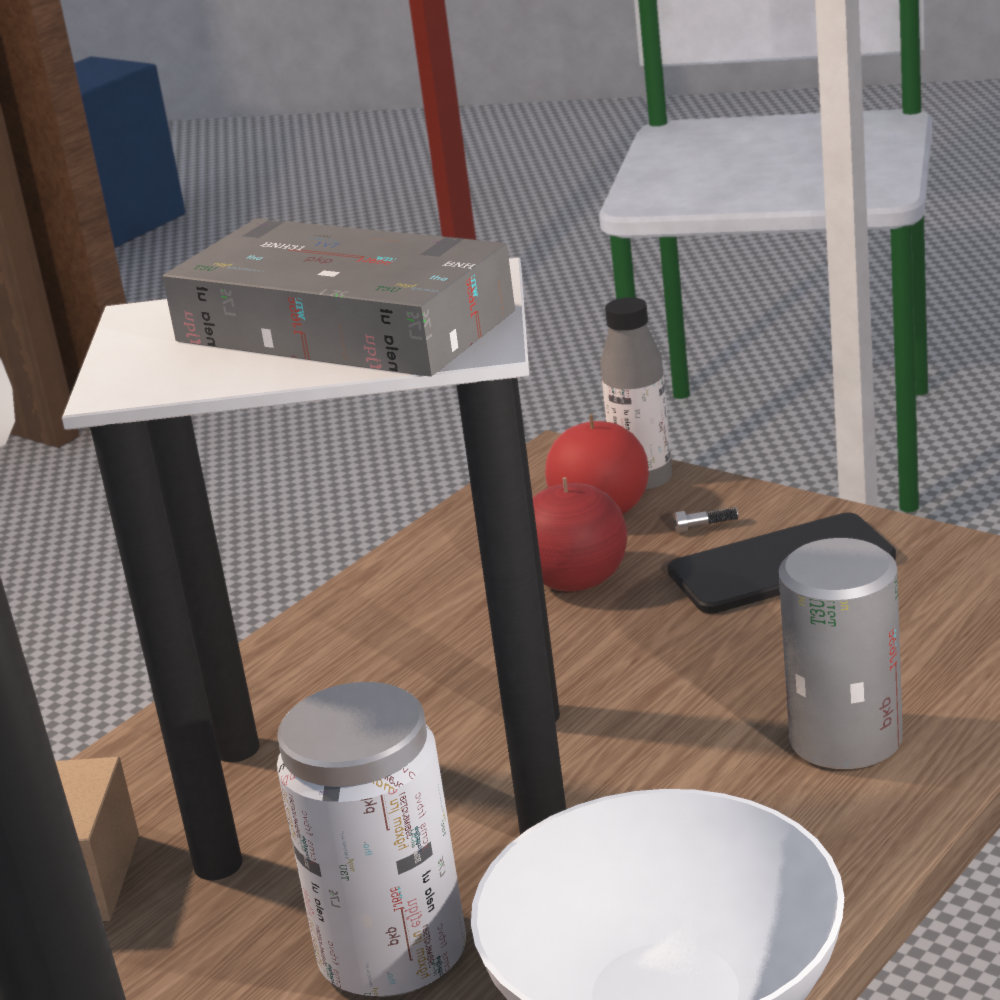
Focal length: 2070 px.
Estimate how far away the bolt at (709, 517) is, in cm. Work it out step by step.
Actual size ≈ 4.6 cm
Endpoints: (674, 523), (737, 513)
Size in pixels = sqrt((737 - 674)^2 + (523 - 513)^2) = 64 px
Depth = focal length * actual size / size in pixels = 2070 * 4.6 / 64 = 148.8 cm
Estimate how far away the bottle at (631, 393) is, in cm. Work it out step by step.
Actual size ≈ 4.3 cm
Endpoints: (604, 396), (664, 390)
Size in pixels = sqrt((664 - 604)^2 + (396 - 390)^2) = 60 px
Depth = focal length * actual size / size in pixels = 2070 * 4.3 / 60 = 148.3 cm
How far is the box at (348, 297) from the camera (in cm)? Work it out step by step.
Actual size ≈ 18.4 cm
Endpoints: (163, 279), (510, 313)
Size in pixels = sqrt((510 - 163)^2 + (313 - 279)^2) = 349 px
Depth = focal length * actual size / size in pixels = 2070 * 18.4 / 349 = 109.1 cm
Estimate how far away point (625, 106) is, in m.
4.760
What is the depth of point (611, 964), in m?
1.070
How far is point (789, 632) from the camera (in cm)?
117.3
